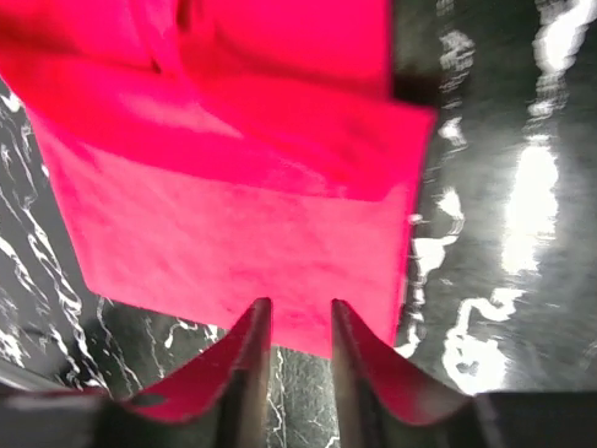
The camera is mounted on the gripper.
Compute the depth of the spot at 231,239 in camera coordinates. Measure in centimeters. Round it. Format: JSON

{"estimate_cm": 27}

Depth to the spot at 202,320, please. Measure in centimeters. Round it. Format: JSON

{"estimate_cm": 31}

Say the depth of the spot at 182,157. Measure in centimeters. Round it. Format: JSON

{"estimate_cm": 23}

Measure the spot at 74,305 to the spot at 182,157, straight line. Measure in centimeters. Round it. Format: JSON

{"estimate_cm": 25}

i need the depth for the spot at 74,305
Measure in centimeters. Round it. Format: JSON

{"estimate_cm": 41}

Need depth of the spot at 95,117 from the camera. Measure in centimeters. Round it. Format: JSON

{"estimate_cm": 24}

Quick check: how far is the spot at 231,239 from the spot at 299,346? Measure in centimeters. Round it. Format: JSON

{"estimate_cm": 7}

